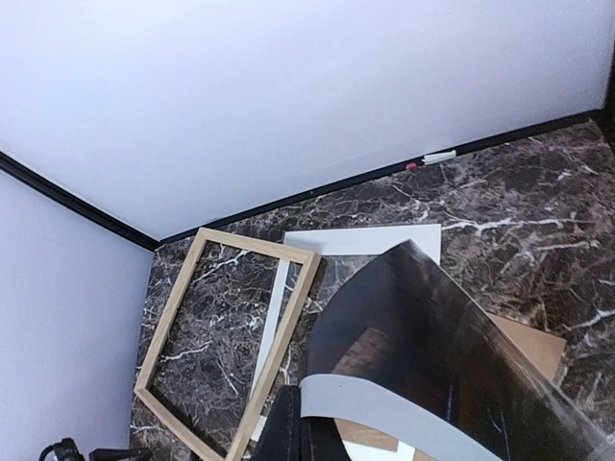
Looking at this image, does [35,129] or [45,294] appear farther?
[45,294]

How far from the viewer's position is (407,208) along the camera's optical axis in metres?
0.539

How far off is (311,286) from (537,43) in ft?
1.804

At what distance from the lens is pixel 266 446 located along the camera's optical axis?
6.0 cm

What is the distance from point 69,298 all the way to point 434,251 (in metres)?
0.828

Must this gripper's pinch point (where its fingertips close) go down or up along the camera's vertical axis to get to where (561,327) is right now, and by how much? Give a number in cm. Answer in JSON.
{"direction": "down", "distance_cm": 7.8}

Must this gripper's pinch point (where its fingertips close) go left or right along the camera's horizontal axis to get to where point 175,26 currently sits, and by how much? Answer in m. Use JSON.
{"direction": "left", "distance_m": 0.169}

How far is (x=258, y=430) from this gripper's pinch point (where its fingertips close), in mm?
509

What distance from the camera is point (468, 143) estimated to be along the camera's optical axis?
1.741ft

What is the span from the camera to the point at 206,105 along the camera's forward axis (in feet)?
1.631

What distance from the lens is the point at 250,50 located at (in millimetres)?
409

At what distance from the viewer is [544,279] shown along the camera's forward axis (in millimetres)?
371

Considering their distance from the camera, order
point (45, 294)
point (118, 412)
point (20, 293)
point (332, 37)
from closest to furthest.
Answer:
point (332, 37) → point (20, 293) → point (45, 294) → point (118, 412)

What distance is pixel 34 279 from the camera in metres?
0.610

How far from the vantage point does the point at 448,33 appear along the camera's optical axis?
36.0 centimetres

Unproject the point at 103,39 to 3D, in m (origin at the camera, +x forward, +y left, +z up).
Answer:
(0.370, 0.289, 0.283)

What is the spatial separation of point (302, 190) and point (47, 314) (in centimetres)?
68.4

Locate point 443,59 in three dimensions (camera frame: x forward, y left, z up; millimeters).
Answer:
(397, -208, 247)

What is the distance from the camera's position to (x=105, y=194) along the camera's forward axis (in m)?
0.731

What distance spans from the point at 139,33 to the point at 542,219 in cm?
64.9

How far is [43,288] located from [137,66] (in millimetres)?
580

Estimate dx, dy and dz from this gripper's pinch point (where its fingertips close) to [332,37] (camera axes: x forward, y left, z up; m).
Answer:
(0.295, -0.044, 0.311)

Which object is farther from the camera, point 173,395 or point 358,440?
point 173,395

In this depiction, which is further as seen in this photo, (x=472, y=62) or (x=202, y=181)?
(x=202, y=181)

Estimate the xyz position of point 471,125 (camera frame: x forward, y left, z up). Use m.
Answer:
(0.500, -0.301, 0.184)

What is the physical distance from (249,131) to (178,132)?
0.133 m

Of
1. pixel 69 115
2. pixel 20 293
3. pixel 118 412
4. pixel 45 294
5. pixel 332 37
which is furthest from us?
pixel 118 412
